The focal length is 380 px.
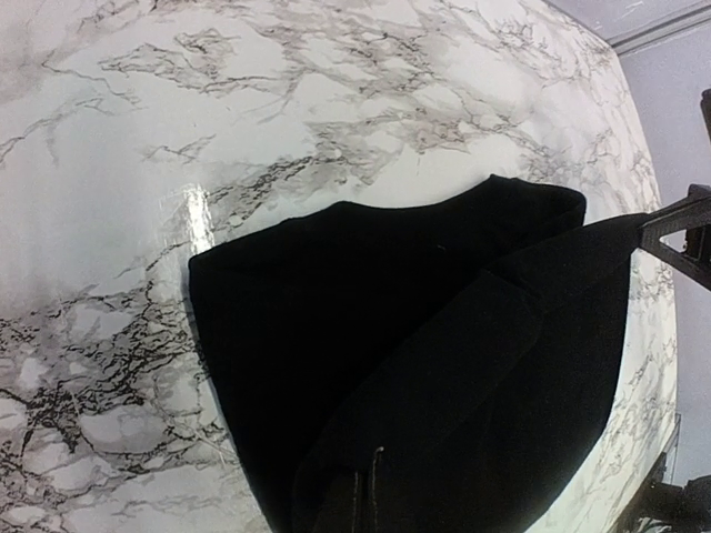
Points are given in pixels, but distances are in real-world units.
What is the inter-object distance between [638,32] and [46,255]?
830 millimetres

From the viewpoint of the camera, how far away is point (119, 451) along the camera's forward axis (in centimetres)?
12.9

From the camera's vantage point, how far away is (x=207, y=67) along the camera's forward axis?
0.526 feet

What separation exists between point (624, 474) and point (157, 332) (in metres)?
0.547

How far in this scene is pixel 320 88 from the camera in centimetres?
19.1

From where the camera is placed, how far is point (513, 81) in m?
0.283

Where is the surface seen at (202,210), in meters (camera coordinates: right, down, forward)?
(-0.072, -0.029, 0.158)

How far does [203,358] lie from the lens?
0.153 metres

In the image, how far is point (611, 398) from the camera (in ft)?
1.067

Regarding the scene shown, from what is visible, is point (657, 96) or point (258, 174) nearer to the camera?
point (258, 174)

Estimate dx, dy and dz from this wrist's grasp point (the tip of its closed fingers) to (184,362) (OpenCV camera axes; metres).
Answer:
(-0.079, -0.014, 0.056)

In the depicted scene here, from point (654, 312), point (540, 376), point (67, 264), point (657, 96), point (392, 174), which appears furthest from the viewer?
point (657, 96)

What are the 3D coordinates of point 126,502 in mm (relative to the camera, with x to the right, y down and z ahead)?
(-109, 105, 126)

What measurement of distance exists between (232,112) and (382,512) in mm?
177

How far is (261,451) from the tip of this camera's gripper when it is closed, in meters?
0.088

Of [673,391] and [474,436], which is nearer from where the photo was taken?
[474,436]

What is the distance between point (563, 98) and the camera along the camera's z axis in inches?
12.96

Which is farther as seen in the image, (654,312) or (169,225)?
(654,312)

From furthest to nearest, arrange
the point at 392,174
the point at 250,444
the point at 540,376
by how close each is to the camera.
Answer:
the point at 540,376 → the point at 392,174 → the point at 250,444

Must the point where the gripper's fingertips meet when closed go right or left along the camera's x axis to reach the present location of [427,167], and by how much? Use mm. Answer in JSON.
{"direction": "right", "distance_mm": 39}

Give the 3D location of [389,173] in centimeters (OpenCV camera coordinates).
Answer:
(1.5, -5.7, 20.9)

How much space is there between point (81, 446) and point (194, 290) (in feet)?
0.299

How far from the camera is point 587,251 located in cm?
20.4

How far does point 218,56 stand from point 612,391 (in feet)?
1.470

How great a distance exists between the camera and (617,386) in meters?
0.332

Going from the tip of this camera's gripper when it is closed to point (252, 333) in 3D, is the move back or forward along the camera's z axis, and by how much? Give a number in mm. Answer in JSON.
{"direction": "forward", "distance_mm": 71}

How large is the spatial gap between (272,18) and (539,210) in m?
0.227
